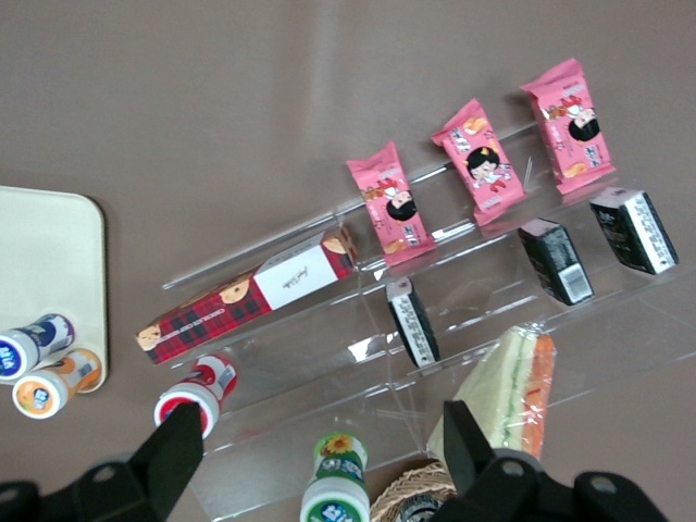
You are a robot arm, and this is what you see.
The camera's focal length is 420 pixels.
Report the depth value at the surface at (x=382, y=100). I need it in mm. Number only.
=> 479
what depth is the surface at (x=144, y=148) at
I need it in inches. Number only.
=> 19.8
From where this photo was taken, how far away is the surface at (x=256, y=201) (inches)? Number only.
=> 20.0
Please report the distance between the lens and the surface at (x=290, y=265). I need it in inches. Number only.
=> 16.1
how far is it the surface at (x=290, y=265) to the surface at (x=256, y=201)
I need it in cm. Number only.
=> 13.9
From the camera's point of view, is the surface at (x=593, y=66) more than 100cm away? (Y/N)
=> N
